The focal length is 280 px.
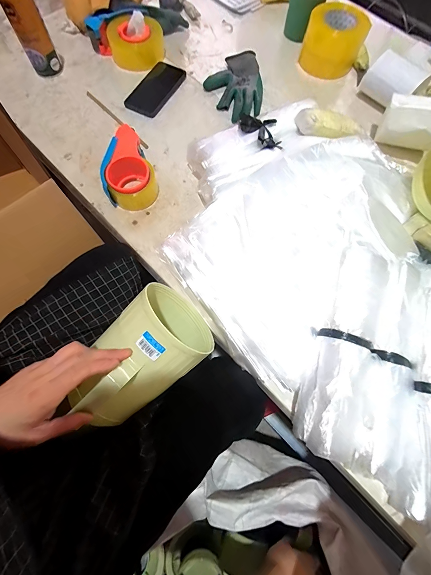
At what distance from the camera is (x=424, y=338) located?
420mm

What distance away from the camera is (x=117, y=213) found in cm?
55.1

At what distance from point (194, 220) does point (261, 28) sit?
2.237 feet

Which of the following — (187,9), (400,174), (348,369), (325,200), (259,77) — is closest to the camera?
(348,369)

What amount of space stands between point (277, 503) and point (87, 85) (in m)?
1.04

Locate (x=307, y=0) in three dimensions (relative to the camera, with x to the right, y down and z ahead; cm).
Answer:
(23.2, -72.0, 69.8)

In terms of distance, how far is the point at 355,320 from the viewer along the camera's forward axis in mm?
417

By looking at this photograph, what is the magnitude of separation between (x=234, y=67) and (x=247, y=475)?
1.00 meters

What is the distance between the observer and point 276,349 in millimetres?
433

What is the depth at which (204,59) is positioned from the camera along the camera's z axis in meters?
0.72

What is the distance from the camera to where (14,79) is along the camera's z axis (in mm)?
660

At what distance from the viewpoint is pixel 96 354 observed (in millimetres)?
336

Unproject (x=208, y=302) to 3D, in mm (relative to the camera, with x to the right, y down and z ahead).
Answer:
(-12, 25, 464)

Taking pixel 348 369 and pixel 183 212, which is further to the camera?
pixel 183 212

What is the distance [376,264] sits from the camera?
44.0 cm

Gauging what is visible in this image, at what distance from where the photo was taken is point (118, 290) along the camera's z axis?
0.47 meters

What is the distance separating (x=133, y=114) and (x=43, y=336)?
522 millimetres

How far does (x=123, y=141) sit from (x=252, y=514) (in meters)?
0.79

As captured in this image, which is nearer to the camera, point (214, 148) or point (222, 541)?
point (214, 148)

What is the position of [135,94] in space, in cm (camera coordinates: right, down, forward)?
(-18.8, -45.4, 65.5)

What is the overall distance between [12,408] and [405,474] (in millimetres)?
507

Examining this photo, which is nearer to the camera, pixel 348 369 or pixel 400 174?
pixel 348 369

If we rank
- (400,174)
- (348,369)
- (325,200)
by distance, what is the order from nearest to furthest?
(348,369)
(325,200)
(400,174)
